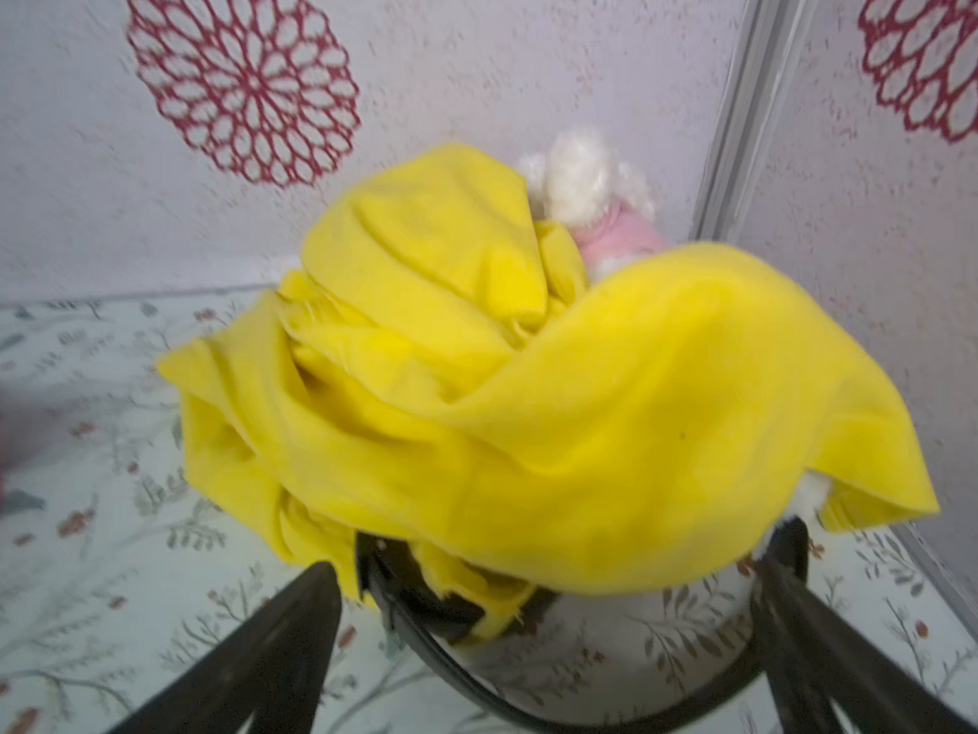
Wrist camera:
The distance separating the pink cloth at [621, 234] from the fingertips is 23.6 cm.
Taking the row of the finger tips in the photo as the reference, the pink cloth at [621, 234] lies above it.
